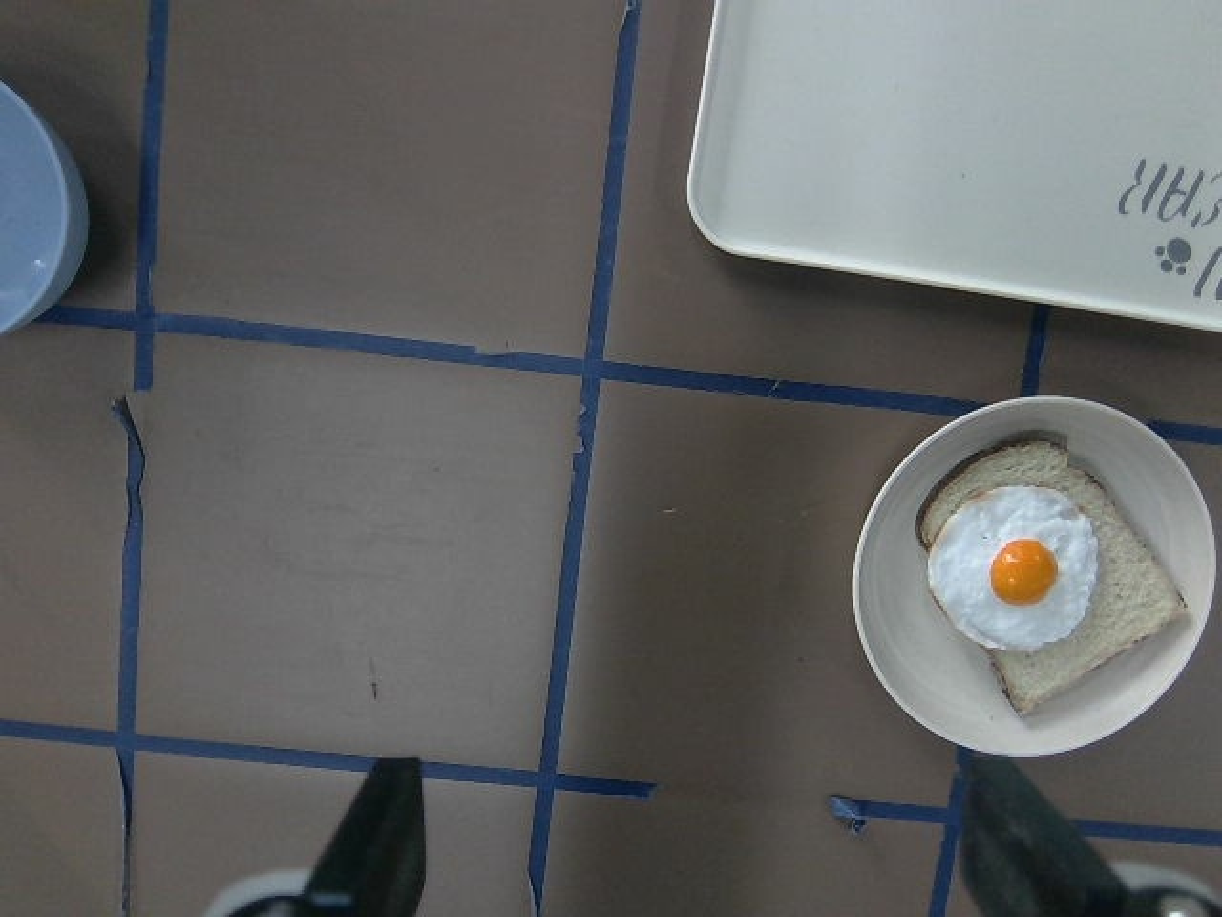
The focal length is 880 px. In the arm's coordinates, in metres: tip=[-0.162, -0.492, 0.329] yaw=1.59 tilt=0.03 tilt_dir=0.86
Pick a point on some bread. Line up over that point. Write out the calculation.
Bread: at (1135, 600)
Where the gripper would land: (626, 490)
Offset right in the picture ≈ 0.279 m
Offset up in the picture ≈ -0.062 m
Picture right, in the arm's axes = (cos(yaw), sin(yaw)) = (cos(1.59), sin(1.59)) = (-0.019, 1.000)
Picture up, in the arm's axes = (-sin(yaw), cos(yaw)) = (-1.000, -0.019)
Move = offset right * picture right + offset up * picture up = 0.279 * (-0.019, 1.000) + (-0.062) * (-1.000, -0.019) = (0.057, 0.280) m
Goal = tip + move = (-0.162, -0.492) + (0.057, 0.280) = (-0.105, -0.212) m
Length of the move = sqrt(0.057^2 + 0.280^2) = 0.286 m
Lined up already (within 0.02 m)? 0.286 >= 0.02, so no
